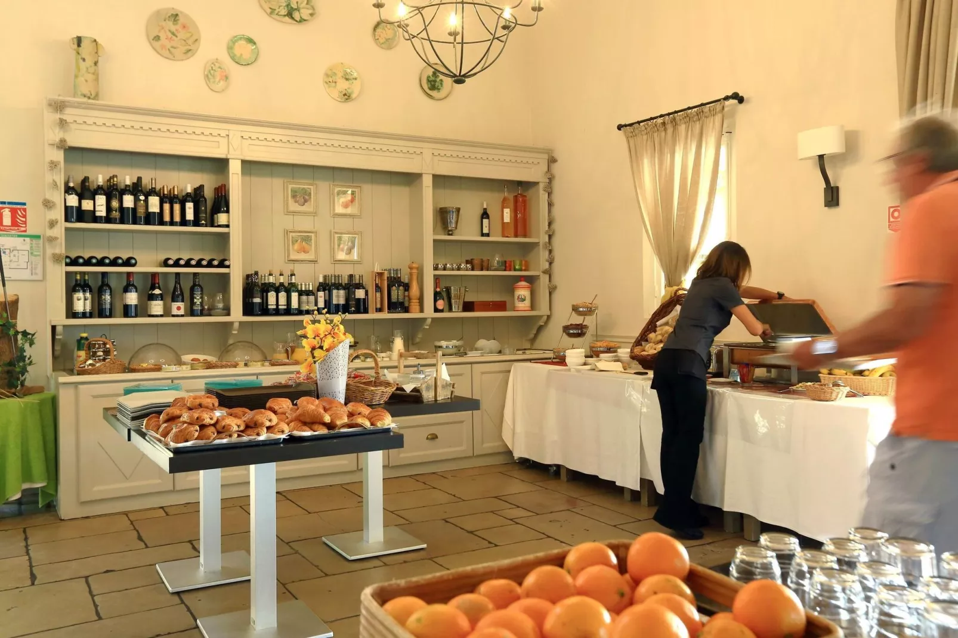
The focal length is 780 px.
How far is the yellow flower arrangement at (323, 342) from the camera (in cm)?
358.8
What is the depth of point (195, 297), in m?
5.773
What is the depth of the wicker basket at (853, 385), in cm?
382.0
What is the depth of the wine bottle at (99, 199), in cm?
541.4
